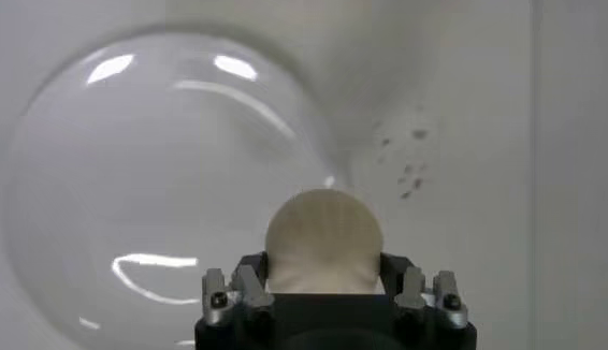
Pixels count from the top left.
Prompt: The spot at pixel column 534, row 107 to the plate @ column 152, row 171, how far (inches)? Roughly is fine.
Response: 17

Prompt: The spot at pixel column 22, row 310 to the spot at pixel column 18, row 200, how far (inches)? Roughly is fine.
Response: 4

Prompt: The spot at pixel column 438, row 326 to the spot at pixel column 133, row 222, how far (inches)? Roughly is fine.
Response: 12

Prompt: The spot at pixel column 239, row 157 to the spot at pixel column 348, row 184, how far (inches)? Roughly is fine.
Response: 5

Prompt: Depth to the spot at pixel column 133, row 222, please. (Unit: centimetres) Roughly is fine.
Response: 35

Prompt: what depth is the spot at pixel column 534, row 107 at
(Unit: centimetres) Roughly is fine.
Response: 42

